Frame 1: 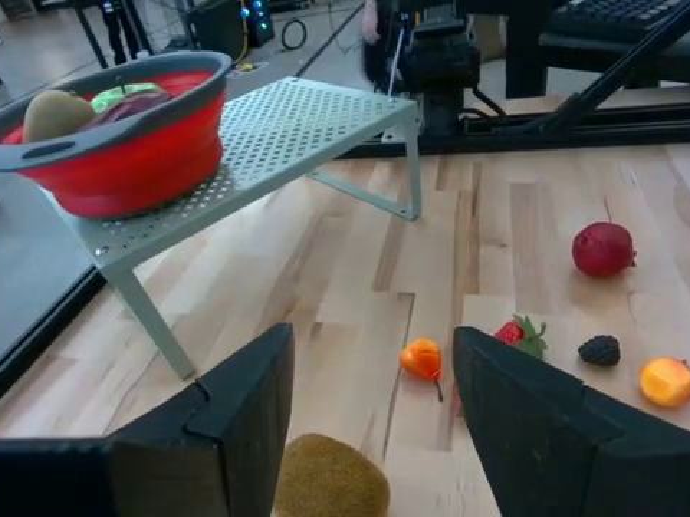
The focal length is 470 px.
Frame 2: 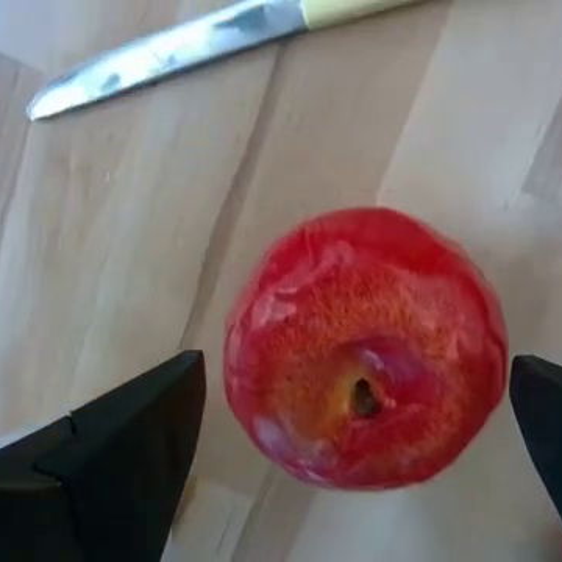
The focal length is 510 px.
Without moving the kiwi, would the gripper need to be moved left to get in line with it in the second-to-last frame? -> Yes.
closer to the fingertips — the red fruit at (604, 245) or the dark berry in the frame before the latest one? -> dark berry
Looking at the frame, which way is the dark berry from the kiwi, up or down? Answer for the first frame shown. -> down
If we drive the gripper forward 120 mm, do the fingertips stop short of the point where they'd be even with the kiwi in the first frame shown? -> Yes.
